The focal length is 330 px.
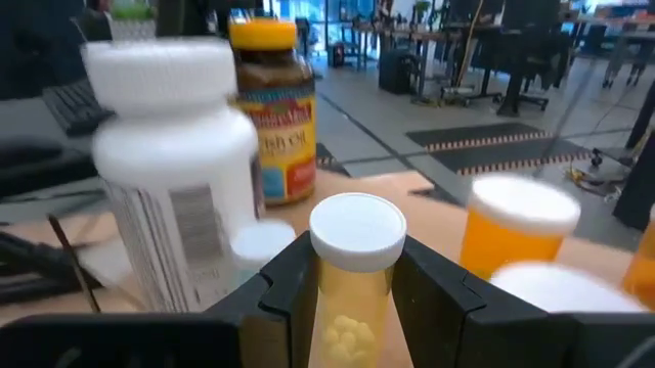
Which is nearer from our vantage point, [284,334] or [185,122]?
[284,334]

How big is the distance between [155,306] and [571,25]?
568.2 cm

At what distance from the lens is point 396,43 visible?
4.993 meters

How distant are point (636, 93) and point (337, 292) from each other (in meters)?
5.766

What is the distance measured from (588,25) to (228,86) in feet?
19.666

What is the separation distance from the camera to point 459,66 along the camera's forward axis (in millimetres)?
4292

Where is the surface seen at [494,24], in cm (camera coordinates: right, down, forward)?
(190.9, -180.2, 369.9)

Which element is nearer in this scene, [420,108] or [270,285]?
[270,285]

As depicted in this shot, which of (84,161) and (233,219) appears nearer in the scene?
(233,219)

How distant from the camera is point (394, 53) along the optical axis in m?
4.596

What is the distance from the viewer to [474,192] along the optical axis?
158mm

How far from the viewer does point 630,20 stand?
13.693 ft

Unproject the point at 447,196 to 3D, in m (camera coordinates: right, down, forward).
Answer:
(0.820, 0.085, 2.216)

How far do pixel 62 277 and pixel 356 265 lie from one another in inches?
16.75

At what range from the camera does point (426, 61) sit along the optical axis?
4.630m

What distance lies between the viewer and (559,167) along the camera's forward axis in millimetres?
2615

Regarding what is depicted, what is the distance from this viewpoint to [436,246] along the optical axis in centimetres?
22.6
